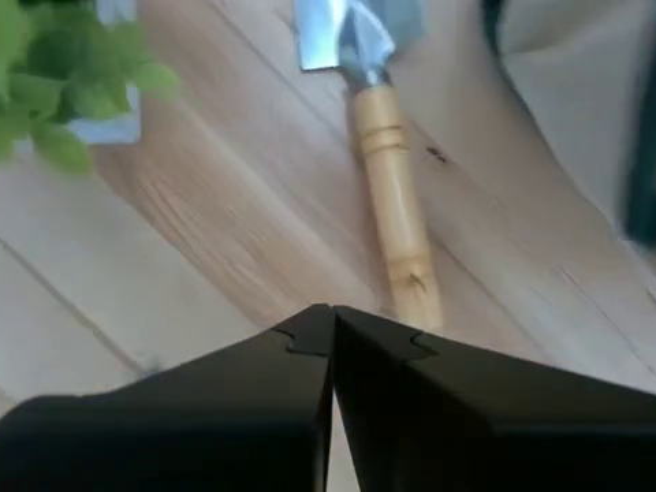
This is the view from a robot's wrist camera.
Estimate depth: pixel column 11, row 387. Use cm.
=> 16.4
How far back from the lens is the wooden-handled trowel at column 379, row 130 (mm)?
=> 166
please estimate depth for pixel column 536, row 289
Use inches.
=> 7.8
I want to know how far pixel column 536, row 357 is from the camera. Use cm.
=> 20.2
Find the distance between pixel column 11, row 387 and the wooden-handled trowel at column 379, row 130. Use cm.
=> 17.4
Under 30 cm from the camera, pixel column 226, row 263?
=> yes
